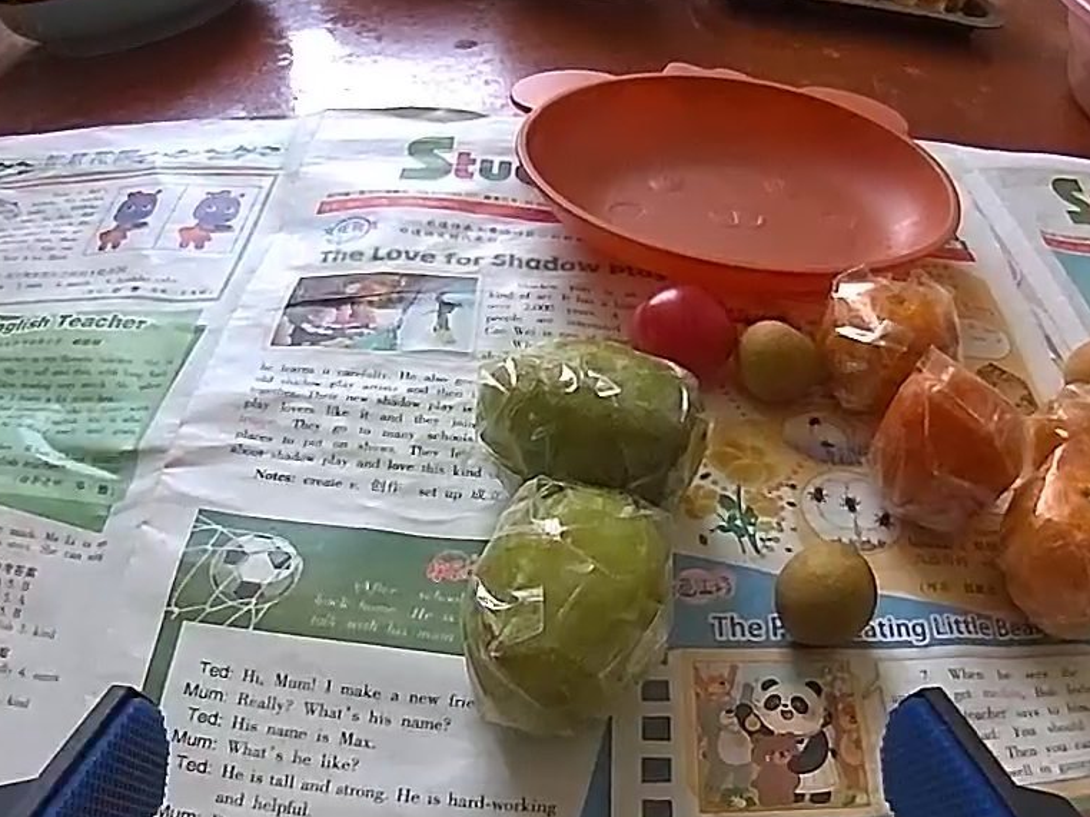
(1) In camera depth, does carrying the green fruit seen at (571, 584) to the red tomato seen at (681, 325) take it farther from the lens or closer to the lens?
(A) farther (B) closer
Solution: A
(2) depth check: moving the green fruit seen at (571, 584) to the orange plate seen at (705, 178), does it go closer to the camera or farther from it?
(A) farther (B) closer
Solution: A
(3) If the gripper fingers can only open to 0.019 m, is the green fruit seen at (571, 584) too wide to fit between them?
(A) No (B) Yes
Solution: B
(4) In image coordinates, must the green fruit seen at (571, 584) move up or down to reach the orange plate seen at (705, 178)?
(A) up (B) down
Solution: A
